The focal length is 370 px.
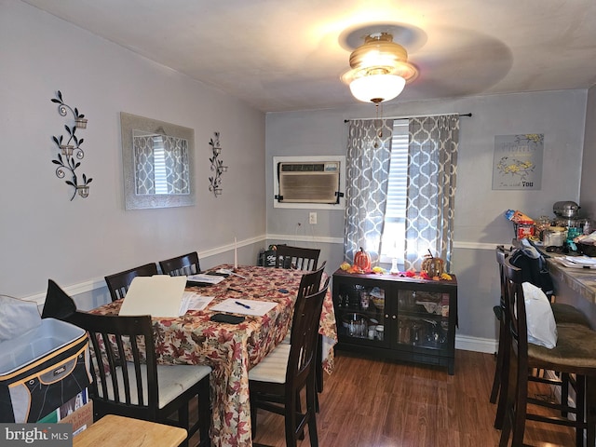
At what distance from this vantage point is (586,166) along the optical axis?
9.91 ft

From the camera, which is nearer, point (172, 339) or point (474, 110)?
point (172, 339)

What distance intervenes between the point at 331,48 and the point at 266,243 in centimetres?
240

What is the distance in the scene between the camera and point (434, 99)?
3.43 metres

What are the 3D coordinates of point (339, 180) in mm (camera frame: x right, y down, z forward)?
(425, -444, 3836)

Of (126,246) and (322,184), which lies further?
(322,184)

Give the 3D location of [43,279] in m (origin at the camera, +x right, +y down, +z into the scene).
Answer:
(-1.28, 0.28, 1.89)

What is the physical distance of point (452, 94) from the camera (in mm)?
3268

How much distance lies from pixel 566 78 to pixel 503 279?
169cm

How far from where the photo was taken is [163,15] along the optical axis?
1832mm

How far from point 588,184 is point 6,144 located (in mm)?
3828

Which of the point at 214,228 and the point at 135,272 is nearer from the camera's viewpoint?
the point at 135,272

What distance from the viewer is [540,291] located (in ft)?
6.08

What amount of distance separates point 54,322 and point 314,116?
319cm

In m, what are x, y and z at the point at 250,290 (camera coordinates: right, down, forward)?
(-0.29, 0.41, 2.30)

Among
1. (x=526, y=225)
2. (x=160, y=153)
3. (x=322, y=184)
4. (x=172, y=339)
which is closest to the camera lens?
(x=172, y=339)

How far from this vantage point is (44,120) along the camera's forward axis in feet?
6.10

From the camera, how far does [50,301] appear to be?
1.52 metres

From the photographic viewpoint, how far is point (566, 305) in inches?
94.0

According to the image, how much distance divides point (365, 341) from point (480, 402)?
100cm

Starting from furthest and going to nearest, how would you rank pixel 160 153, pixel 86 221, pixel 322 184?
pixel 322 184 > pixel 160 153 > pixel 86 221

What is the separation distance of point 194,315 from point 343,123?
2617mm

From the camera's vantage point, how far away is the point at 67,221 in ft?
6.55
